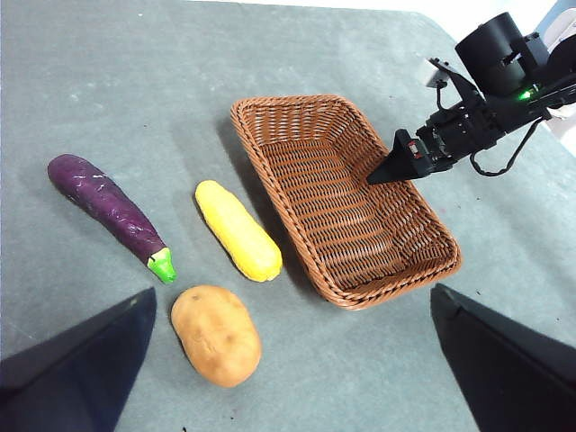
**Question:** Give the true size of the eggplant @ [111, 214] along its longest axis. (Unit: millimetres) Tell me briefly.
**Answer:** The true length of the eggplant @ [111, 214], not its pixel size, is 155 mm.

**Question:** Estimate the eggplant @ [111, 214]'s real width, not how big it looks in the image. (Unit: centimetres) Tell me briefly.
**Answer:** The eggplant @ [111, 214] has a width of 3.4 cm.

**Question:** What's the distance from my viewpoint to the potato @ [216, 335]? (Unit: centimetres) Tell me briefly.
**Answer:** Seen from the camera, the potato @ [216, 335] lies at a depth of 33.0 cm.

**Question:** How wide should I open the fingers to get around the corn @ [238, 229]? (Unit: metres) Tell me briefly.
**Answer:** For the corn @ [238, 229], the width is 0.045 m.

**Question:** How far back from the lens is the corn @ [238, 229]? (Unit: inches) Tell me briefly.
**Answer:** The z-distance from the camera to the corn @ [238, 229] is 16.6 in.

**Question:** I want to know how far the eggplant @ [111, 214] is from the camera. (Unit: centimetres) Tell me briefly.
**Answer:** Relative to the camera, the eggplant @ [111, 214] sits at a depth of 38.8 cm.

